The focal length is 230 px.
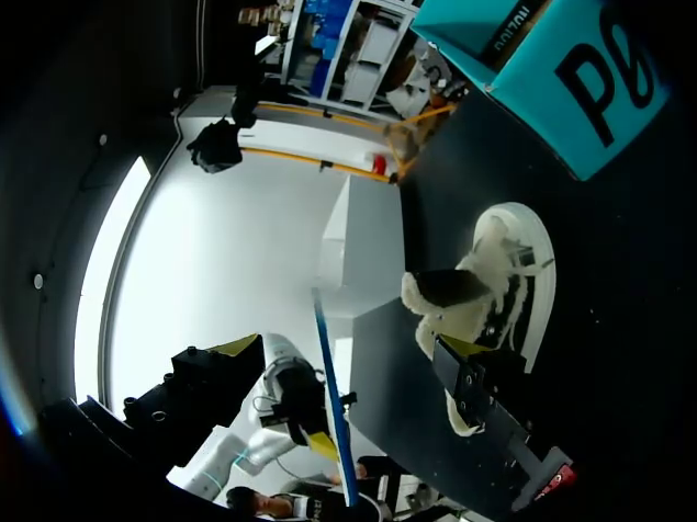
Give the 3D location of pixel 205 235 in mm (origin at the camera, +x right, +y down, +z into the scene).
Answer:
(-1147, -204, 1610)

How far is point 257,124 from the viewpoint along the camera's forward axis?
5.995ft

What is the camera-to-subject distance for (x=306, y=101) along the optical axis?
1735 millimetres

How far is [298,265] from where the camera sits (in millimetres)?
1735

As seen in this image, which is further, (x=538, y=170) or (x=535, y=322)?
(x=538, y=170)

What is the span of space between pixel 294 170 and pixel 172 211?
119.8cm

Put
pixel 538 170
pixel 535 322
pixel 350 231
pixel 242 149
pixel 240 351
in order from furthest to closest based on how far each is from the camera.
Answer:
pixel 242 149 > pixel 350 231 > pixel 538 170 > pixel 535 322 > pixel 240 351

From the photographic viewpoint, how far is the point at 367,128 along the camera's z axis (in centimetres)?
206.1

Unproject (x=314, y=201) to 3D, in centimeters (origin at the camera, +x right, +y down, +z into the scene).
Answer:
(-29.5, -51.7, 194.9)

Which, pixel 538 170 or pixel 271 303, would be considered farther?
pixel 271 303

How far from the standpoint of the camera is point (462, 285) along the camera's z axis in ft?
0.591

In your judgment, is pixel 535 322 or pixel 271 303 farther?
pixel 271 303

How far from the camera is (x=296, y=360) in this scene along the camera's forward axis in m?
0.363

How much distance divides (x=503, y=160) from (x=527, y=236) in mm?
144

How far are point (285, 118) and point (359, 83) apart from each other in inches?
30.42

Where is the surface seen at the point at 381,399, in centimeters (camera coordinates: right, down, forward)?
(7.8, 33.2, 48.1)

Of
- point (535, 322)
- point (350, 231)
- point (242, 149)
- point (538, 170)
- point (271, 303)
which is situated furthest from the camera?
point (271, 303)

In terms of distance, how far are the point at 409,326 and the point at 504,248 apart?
0.297m

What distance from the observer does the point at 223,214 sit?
5.573ft

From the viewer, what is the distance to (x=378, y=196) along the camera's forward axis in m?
0.554

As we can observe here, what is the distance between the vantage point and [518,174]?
8.59 inches

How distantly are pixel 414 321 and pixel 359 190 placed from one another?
1.080 feet

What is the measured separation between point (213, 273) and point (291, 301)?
64.2 centimetres
